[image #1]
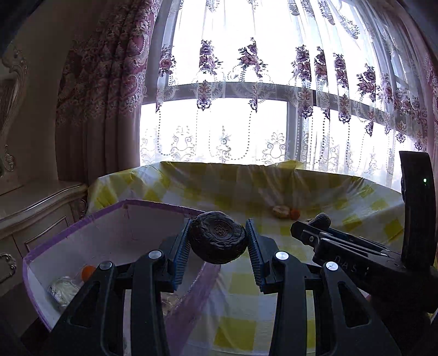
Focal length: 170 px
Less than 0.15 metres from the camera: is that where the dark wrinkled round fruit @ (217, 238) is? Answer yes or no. yes
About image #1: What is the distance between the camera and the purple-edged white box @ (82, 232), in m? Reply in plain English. Judging by eye, the purple-edged white box @ (82, 232) is 0.243 metres from the camera.
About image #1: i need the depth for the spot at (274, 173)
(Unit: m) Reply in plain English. From the lens, the spot at (274, 173) is about 0.590 metres away.
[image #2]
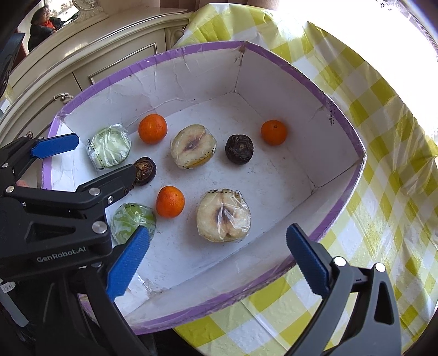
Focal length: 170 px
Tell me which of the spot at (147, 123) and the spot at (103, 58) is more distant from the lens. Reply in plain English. Comparing how far the spot at (147, 123) and the spot at (103, 58) are from the camera, the farther is the spot at (103, 58).
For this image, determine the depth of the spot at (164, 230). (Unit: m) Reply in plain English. The distance between the lens and the spot at (164, 230) is 0.205 metres.
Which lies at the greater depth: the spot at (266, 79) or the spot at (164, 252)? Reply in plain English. As for the spot at (266, 79) and the spot at (164, 252), the farther away is the spot at (266, 79).
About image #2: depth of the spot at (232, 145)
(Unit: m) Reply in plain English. The camera is separated from the spot at (232, 145) by 0.226 metres.
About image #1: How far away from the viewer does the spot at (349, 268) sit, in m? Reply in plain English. The spot at (349, 268) appears at a camera distance of 0.074 metres.
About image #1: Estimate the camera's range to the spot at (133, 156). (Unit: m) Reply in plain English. The range from the camera to the spot at (133, 156) is 0.524 metres.
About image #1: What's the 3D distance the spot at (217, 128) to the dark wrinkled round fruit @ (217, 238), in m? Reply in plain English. Straight-line distance, the spot at (217, 128) to the dark wrinkled round fruit @ (217, 238): 0.593 metres.
